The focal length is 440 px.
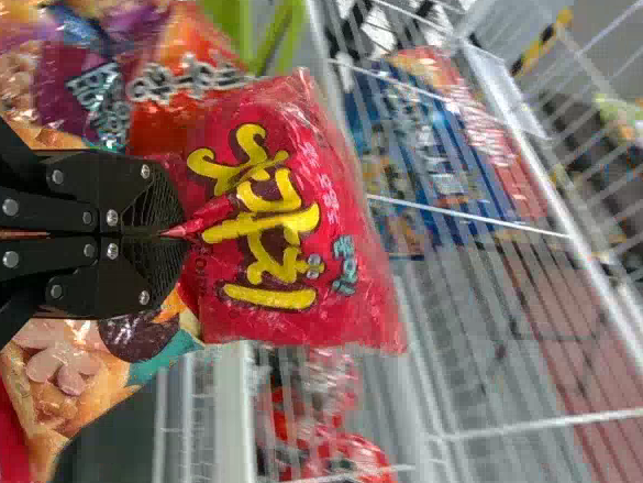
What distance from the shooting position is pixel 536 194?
0.464 metres

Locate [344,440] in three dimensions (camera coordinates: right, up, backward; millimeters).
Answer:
(29, -250, -545)

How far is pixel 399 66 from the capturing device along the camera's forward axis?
0.535 metres

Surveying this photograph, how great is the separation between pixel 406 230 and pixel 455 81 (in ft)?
0.685

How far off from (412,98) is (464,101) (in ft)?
0.210

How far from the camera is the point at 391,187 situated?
49.9cm

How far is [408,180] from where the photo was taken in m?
0.486

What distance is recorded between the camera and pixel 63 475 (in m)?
0.671

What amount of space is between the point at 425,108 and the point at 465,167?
0.291ft

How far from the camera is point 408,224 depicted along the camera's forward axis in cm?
48.1

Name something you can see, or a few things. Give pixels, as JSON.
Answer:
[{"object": "orange bag", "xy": [196, 53]}, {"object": "red bag", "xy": [295, 218]}]

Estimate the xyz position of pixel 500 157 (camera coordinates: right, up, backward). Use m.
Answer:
(0.202, 0.095, -0.481)

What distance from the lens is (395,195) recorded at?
495mm

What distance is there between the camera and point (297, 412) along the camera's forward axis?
0.603 m

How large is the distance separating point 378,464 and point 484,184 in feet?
1.185
